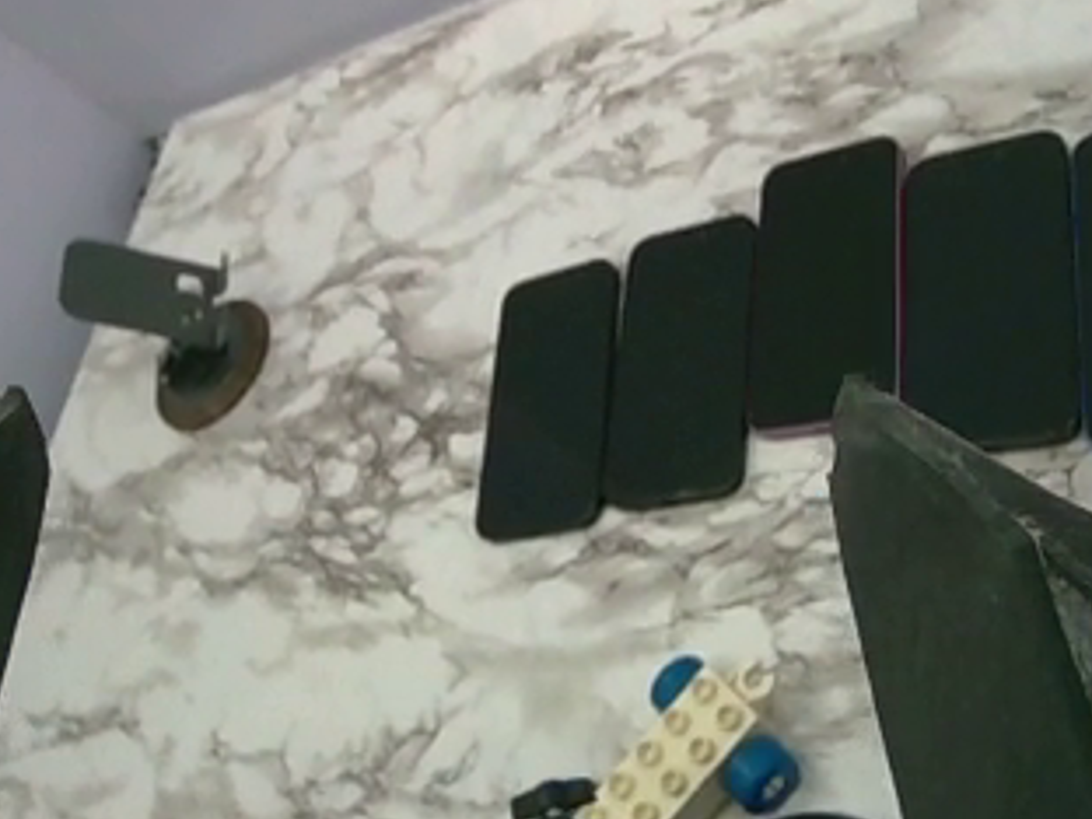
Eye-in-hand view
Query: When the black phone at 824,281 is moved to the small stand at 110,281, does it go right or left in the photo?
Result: left
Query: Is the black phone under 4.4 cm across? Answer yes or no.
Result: no
